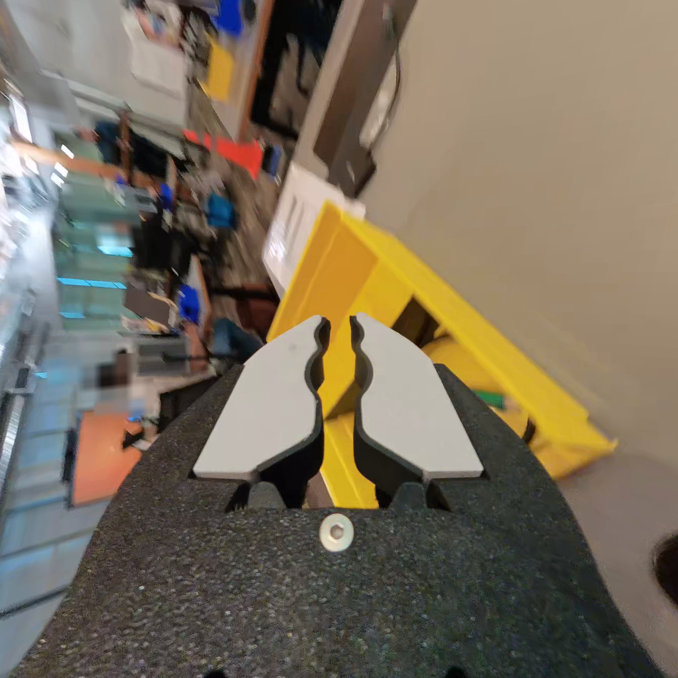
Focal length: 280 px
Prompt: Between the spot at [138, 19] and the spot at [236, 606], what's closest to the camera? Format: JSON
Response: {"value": "spot at [236, 606]"}

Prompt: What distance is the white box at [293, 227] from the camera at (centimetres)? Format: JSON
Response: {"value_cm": 56.6}

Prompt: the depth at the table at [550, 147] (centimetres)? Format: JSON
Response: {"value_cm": 22.4}

